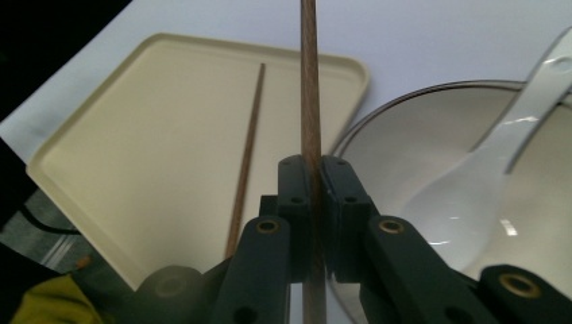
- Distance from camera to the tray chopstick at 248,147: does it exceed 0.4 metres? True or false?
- False.
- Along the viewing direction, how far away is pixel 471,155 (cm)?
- About 14.5 centimetres.
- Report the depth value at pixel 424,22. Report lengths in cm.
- About 28.5 centimetres.
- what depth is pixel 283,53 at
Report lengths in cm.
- About 32.0 centimetres.
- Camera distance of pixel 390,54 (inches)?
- About 11.0 inches.
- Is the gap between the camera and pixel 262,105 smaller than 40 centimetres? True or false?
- True.
